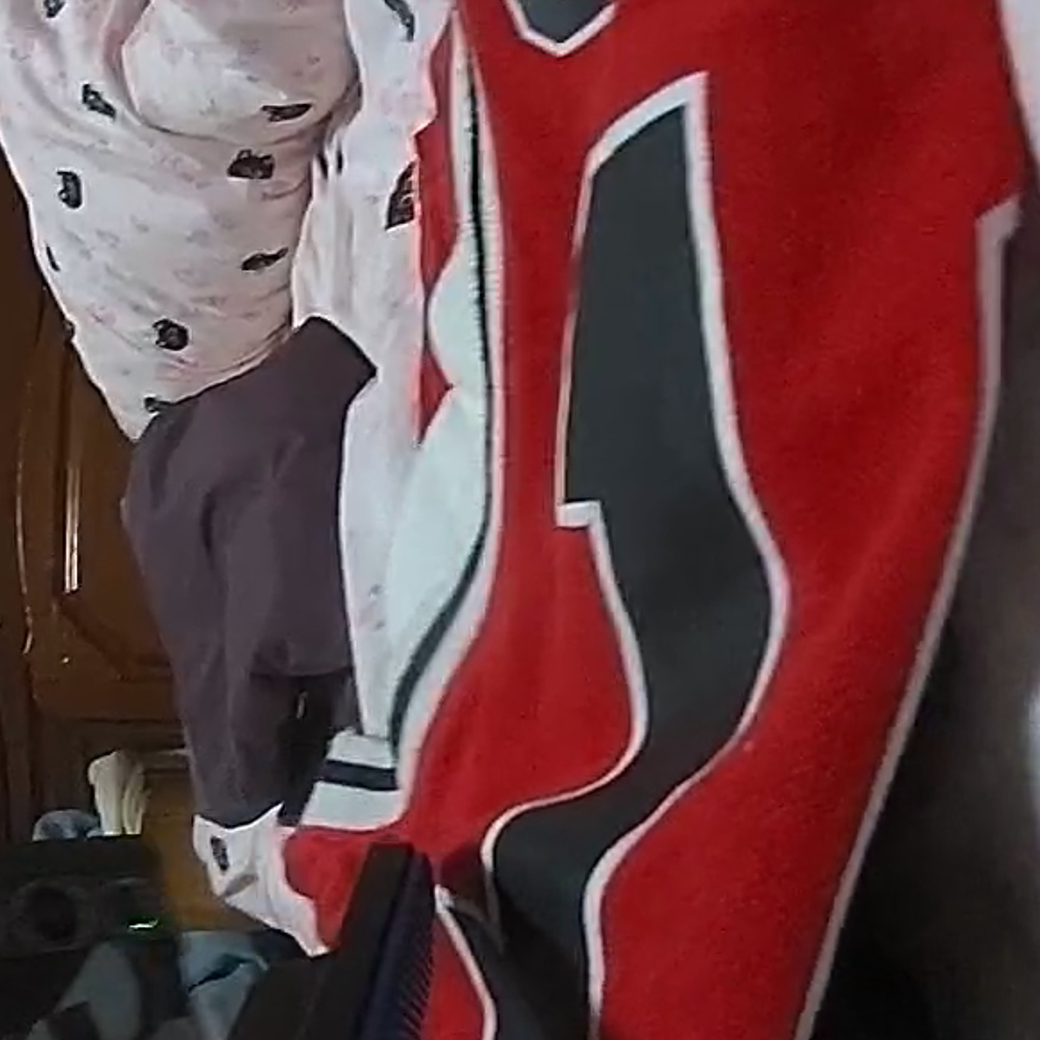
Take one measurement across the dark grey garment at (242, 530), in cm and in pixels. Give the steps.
Actual span ~ 21.2 cm
Edges: (224, 829), (253, 368)
Span in the image = sqrt((253 - 224)**2 + (829 - 368)**2) = 462 px
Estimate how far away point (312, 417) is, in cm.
46.6
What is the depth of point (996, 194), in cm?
7.7
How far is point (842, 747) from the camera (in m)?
0.084
